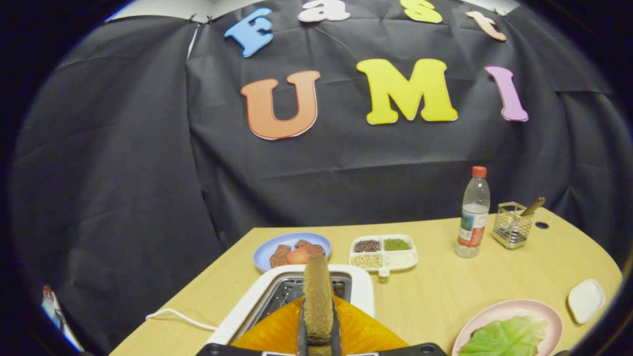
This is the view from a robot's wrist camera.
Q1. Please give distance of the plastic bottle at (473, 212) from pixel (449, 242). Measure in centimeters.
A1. 16.2 cm.

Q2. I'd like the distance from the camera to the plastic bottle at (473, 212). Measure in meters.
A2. 0.356 m.

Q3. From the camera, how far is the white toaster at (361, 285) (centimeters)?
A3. 16.1 cm.

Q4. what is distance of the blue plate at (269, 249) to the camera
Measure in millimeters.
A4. 552 mm.

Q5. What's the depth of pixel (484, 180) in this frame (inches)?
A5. 13.9 in.

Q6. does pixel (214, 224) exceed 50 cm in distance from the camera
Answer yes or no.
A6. Yes.

